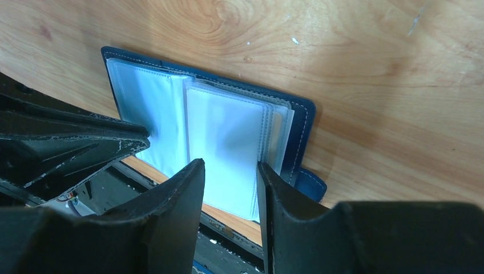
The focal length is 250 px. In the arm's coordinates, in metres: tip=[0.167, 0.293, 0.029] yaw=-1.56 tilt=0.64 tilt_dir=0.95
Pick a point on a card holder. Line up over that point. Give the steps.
Card holder: pixel (217, 125)
Spot straight below the gripper: (238, 156)
Gap right in the image ≈ -0.015 m
Gap up in the image ≈ 0.018 m
Image right, in the arm's axes = (cos(yaw), sin(yaw)) = (cos(-1.56), sin(-1.56)) = (0.011, -1.000)
Image up, in the arm's axes = (-sin(yaw), cos(yaw)) = (1.000, 0.011)
Move = gap right * image right + gap up * image up = -0.015 * (0.011, -1.000) + 0.018 * (1.000, 0.011) = (0.018, 0.015) m
Goal = tip + move = (0.167, 0.293) + (0.018, 0.015) = (0.185, 0.308) m
Length of the move = sqrt(0.018^2 + 0.015^2) = 0.023 m
Lined up before the move (within 0.02 m)? 0.023 >= 0.02, so no
